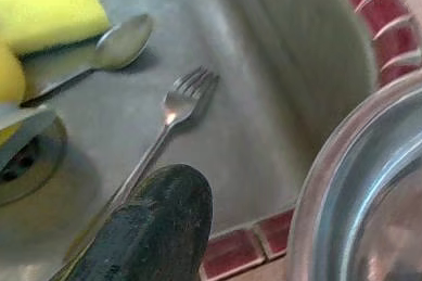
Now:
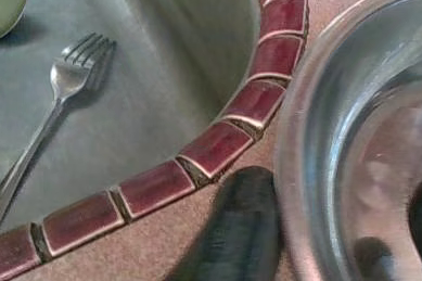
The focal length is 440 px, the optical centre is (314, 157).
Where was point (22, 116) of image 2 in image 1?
[134, 137]
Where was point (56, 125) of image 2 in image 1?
[162, 147]
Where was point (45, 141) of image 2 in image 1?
[151, 161]
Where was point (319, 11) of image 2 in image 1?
out of view
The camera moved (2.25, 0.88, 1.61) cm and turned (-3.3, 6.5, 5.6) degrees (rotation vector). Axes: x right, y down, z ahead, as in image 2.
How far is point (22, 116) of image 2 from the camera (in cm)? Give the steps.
Match in image 1: (134, 137)
Lens distortion: small
Corrected for the turn = (134, 137) rotated by (3.3, -6.5, -5.6) degrees = (70, 131)
Disparity in x = 70 - 22 = 48 px
Pixels from centre = 70 - 314 = -244 px
Depth = (focal length * move right - pixels from centre * move ahead) / disparity = (440 * 2.25 - (-244) * 1.61) / 48 = (990 - (-392.84)) / 48 = 1382.84 / 48 = 28.8 cm
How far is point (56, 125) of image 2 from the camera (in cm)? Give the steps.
Match in image 1: (162, 147)
Lens distortion: small
Corrected for the turn = (162, 147) rotated by (3.3, -6.5, -5.6) degrees = (102, 139)
Disparity in x = 102 - 56 = 46 px
Pixels from centre = 102 - 314 = -212 px
Depth = (focal length * move right - pixels from centre * move ahead) / disparity = (440 * 2.25 - (-212) * 1.61) / 46 = (990 - (-341.32)) / 46 = 1331.32 / 46 = 28.9 cm
